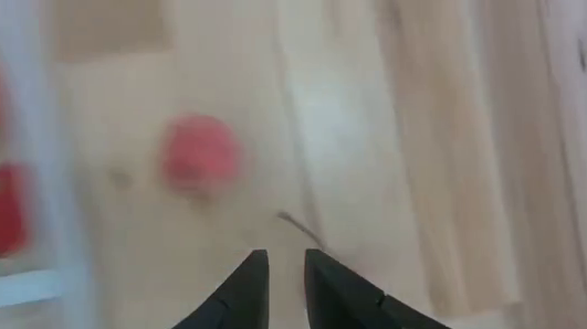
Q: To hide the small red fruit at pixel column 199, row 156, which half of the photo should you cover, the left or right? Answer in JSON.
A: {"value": "left"}
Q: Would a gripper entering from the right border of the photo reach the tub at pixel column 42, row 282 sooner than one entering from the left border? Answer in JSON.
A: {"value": "no"}
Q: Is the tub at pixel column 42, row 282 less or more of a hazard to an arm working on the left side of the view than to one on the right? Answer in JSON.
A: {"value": "more"}
